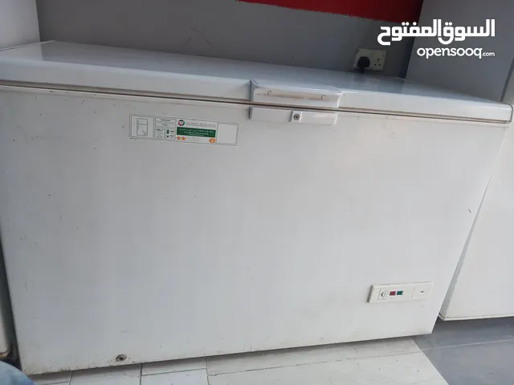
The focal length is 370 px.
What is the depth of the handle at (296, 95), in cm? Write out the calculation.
Edge pixels: (250, 89), (340, 97)
Physical size ≈ 21.9 cm
Size in pixels = √((340 − 250)² + (97 − 89)²) = 90 px
Distance = focal length × physical size / size in pixels = 370 × 21.9 / 90 = 90.0 cm
